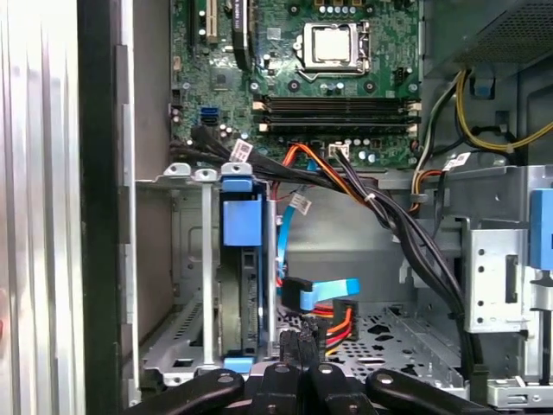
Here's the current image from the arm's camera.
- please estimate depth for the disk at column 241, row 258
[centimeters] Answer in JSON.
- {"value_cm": 20.4}
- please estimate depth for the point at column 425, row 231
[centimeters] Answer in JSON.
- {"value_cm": 26.8}
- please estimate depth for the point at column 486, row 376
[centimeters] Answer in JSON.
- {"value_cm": 19.6}
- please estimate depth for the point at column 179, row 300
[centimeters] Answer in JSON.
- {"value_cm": 35.2}
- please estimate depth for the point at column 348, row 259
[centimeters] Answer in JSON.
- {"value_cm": 35.9}
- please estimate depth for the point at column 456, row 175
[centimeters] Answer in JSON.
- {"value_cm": 26.2}
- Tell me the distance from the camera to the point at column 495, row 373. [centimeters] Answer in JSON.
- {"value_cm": 22.2}
